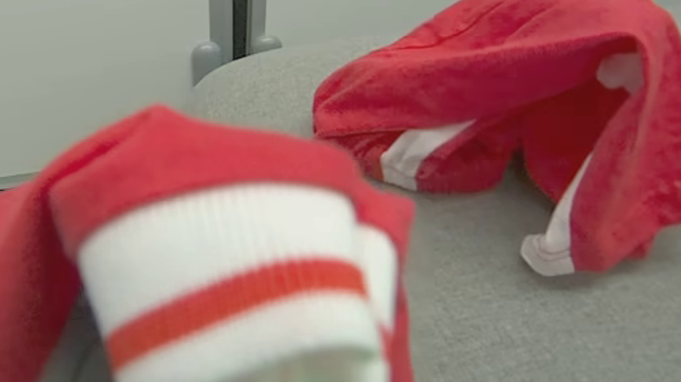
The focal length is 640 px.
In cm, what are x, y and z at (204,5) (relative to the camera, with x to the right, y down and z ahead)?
(-16.7, -23.2, 76.5)

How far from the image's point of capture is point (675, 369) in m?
0.29

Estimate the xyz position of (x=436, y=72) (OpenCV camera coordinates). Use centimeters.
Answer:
(4.3, -5.6, 31.3)

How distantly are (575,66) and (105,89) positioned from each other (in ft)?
2.08

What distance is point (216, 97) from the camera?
0.49 meters

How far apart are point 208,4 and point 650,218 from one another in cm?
59.4

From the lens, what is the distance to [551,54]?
0.926ft

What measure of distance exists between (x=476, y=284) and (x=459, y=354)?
4.1 centimetres

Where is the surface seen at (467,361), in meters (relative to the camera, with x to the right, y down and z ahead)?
(0.051, 0.072, 0.287)

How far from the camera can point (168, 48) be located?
2.559 ft

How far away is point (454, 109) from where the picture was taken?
1.055ft

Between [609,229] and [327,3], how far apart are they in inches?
24.06

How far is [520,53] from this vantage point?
28.8cm

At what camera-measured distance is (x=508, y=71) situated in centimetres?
29.6

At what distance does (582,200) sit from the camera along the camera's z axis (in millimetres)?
289

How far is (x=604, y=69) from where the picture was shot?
0.29 metres
